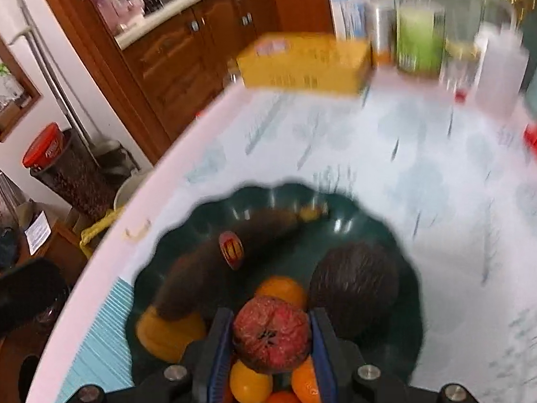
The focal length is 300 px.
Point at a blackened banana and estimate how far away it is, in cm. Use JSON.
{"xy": [202, 274], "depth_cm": 20.0}
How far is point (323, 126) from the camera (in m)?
0.33
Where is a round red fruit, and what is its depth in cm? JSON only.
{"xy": [271, 333], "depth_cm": 10.6}
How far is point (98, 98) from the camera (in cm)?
95.8
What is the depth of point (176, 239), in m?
0.26
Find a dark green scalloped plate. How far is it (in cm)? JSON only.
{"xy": [403, 365], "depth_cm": 17.4}
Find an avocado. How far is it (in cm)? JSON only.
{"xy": [353, 289], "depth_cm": 17.4}
